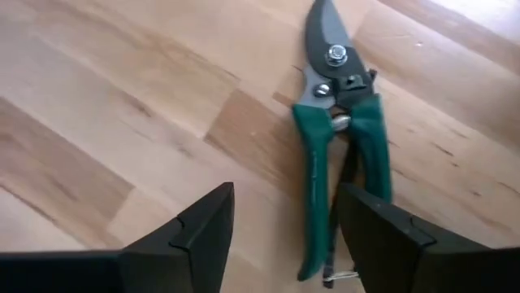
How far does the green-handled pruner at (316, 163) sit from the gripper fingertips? Approximately 0.035 metres.
